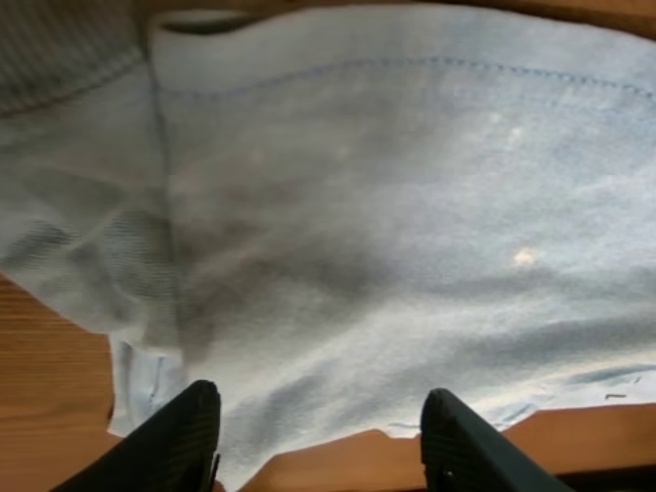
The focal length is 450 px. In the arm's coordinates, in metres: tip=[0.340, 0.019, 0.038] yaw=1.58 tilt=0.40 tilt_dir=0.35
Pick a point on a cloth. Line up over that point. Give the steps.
Cloth: at (397, 202)
Spot straight below the gripper: (303, 276)
Error right in the picture ~ 0.025 m
Error up in the picture ~ 0.019 m
Picture right, in the arm's axes = (cos(yaw), sin(yaw)) = (cos(1.58), sin(1.58)) = (-0.009, 1.000)
Picture up, in the arm's axes = (-sin(yaw), cos(yaw)) = (-1.000, -0.009)
Move = error right * picture right + error up * picture up = 0.025 * (-0.009, 1.000) + 0.019 * (-1.000, -0.009) = (-0.019, 0.025) m
New position = tip + move = (0.340, 0.019) + (-0.019, 0.025) = (0.321, 0.044) m
Length of the move = sqrt((-0.019)**2 + 0.025**2) = 0.031 m
Lined up already (within 0.02 m)? 0.031 >= 0.02, so no
